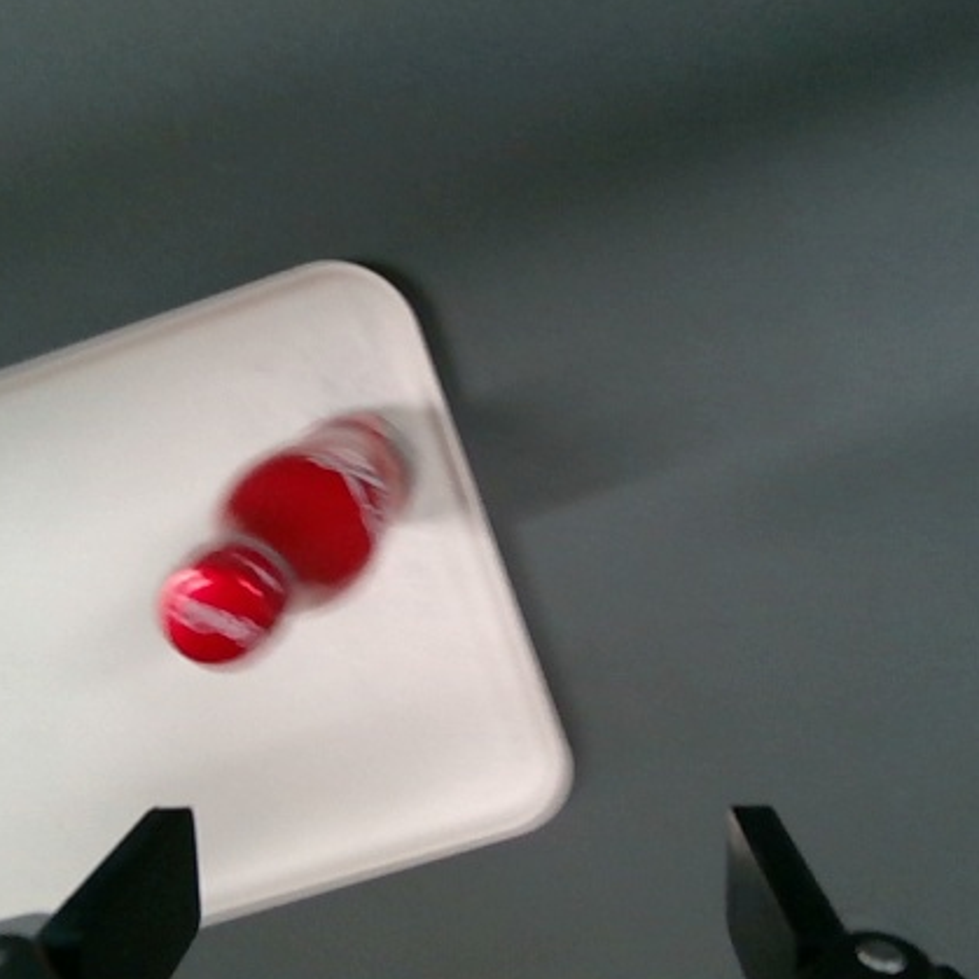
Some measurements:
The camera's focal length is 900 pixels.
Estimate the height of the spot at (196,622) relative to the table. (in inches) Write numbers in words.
six inches
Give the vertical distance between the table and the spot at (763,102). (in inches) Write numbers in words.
zero inches
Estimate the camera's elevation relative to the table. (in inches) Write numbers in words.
fifteen inches
